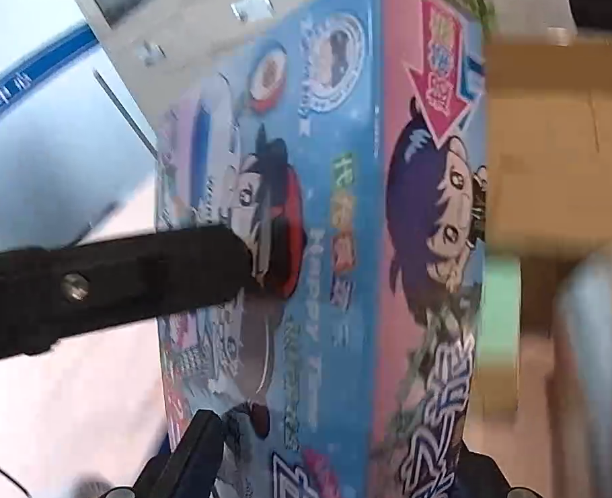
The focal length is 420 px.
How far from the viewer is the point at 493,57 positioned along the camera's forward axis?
42.3 cm

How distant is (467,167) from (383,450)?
2.16 inches

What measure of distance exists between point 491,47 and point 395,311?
475mm

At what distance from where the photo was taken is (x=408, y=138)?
2.59 inches

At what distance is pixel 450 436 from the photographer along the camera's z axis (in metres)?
0.077

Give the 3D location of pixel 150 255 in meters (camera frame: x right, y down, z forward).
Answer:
(-0.030, 0.001, 0.077)

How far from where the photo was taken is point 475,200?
0.244ft

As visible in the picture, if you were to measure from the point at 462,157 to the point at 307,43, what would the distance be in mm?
39

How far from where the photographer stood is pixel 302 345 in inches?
3.15

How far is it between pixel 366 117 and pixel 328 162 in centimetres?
1.2

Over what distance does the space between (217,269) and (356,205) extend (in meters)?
0.036

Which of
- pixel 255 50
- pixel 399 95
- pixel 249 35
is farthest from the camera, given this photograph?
pixel 249 35

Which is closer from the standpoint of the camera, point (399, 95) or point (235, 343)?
point (399, 95)

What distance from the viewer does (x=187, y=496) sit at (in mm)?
76

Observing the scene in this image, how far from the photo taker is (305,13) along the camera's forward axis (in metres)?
0.080

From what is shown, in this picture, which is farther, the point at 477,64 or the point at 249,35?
the point at 249,35

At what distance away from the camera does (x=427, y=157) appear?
0.068 m

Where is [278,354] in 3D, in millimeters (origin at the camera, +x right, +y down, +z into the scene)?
(-6, 23, 88)

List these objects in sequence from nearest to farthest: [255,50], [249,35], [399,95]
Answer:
1. [399,95]
2. [255,50]
3. [249,35]

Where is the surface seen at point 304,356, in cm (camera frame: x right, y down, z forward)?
(0.0, 2.1, 8.0)

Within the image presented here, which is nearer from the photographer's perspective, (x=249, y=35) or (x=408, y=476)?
(x=408, y=476)

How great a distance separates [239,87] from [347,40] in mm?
49

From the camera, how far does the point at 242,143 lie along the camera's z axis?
0.104 m
